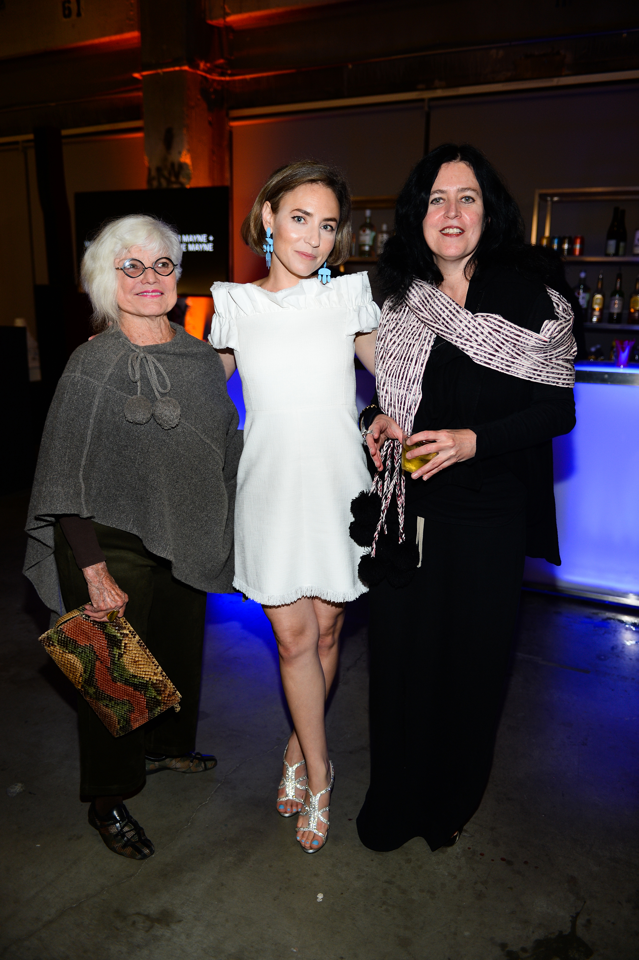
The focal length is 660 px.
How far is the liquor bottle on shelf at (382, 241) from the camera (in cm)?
592.6
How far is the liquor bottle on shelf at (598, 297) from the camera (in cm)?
506.2
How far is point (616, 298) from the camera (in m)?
5.008
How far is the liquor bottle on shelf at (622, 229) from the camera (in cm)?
508.2
